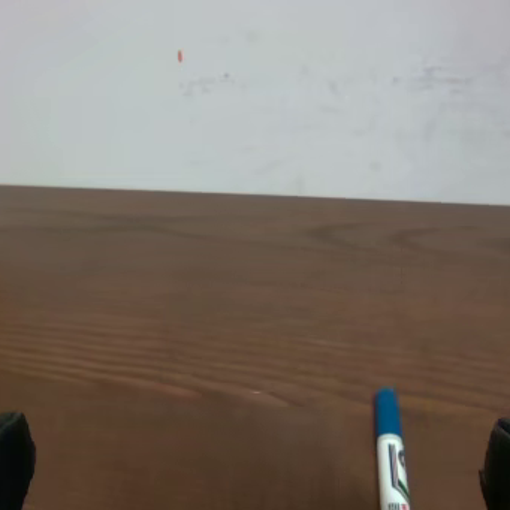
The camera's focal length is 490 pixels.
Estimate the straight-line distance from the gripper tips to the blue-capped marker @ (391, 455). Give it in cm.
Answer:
19.9 cm
